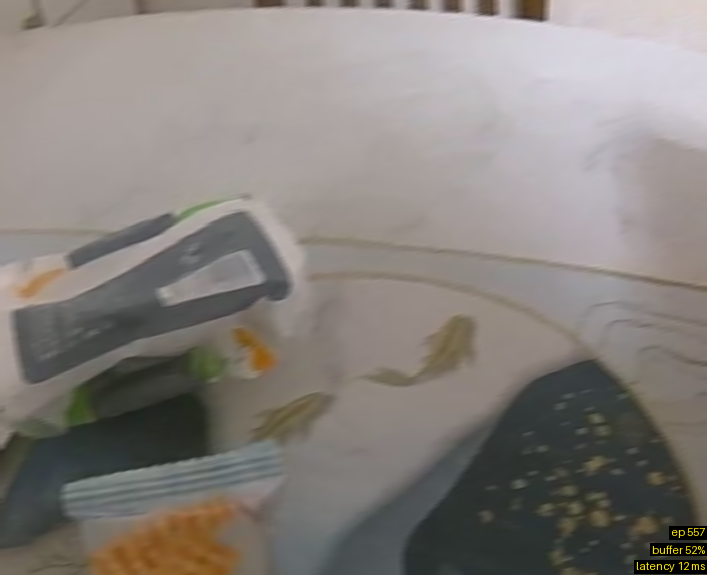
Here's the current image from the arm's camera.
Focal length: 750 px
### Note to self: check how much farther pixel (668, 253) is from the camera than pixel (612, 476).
~9.1 centimetres

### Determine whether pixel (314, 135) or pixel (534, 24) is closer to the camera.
pixel (314, 135)

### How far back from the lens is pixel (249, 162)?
~40.1 centimetres

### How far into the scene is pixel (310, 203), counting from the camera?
~36.6 centimetres

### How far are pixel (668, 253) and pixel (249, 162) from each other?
~22.0 centimetres

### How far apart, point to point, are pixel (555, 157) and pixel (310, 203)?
~13.8 centimetres

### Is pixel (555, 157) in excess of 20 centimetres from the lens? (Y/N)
Y

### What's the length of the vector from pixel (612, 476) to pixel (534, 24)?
~40.1 centimetres

